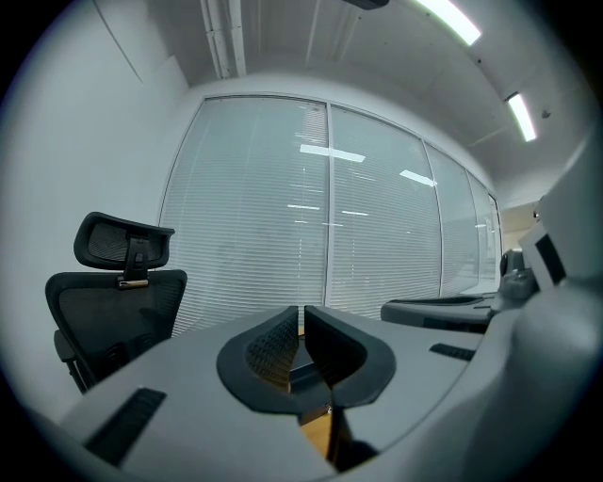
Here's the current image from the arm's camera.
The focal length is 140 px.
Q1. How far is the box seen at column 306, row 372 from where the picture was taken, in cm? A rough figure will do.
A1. 31 cm

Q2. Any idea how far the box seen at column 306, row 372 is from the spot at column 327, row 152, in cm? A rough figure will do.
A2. 112 cm

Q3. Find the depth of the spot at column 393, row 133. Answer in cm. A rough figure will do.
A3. 102 cm

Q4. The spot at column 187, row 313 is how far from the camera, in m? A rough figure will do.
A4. 0.65 m

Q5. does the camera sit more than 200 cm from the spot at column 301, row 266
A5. no

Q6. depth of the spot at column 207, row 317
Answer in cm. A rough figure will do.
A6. 67 cm

